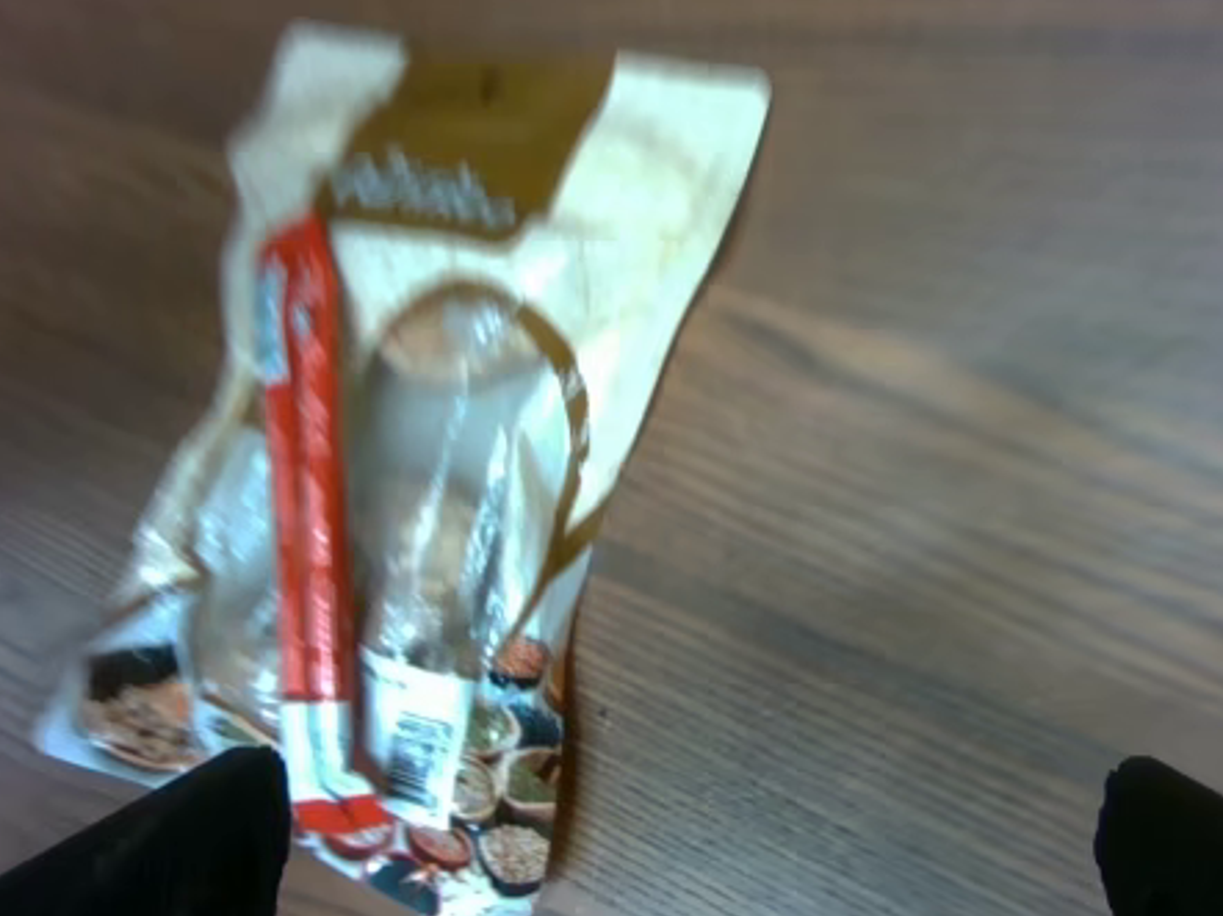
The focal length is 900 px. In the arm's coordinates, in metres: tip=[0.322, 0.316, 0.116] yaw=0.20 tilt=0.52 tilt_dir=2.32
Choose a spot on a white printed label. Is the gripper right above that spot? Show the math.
White printed label: at (421, 698)
Spot straight below the gripper: (855, 621)
Error right in the image ~ -0.101 m
Error up in the image ~ -0.020 m
Image right, in the arm's axes = (cos(yaw), sin(yaw)) = (cos(0.20), sin(0.20)) = (0.980, 0.199)
Image up, in the arm's axes = (-sin(yaw), cos(yaw)) = (-0.199, 0.980)
Move = error right * image right + error up * image up = -0.101 * (0.980, 0.199) + (-0.020) * (-0.199, 0.980) = (-0.095, -0.040) m
New position = tip + move = (0.322, 0.316) + (-0.095, -0.040) = (0.227, 0.276) m
Length of the move = sqrt((-0.095)**2 + (-0.040)**2) = 0.103 m
Lined up (within 0.02 m)? 0.103 >= 0.02, so no
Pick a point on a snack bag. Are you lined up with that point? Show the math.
Snack bag: at (491, 200)
Spot straight below the gripper: (855, 621)
Error right in the image ~ -0.087 m
Error up in the image ~ 0.103 m
Image right, in the arm's axes = (cos(yaw), sin(yaw)) = (cos(0.20), sin(0.20)) = (0.980, 0.199)
Image up, in the arm's axes = (-sin(yaw), cos(yaw)) = (-0.199, 0.980)
Move = error right * image right + error up * image up = -0.087 * (0.980, 0.199) + 0.103 * (-0.199, 0.980) = (-0.106, 0.084) m
New position = tip + move = (0.322, 0.316) + (-0.106, 0.084) = (0.216, 0.400) m
Length of the move = sqrt((-0.106)**2 + 0.084**2) = 0.135 m
Lined up (within 0.02 m)? 0.135 >= 0.02, so no
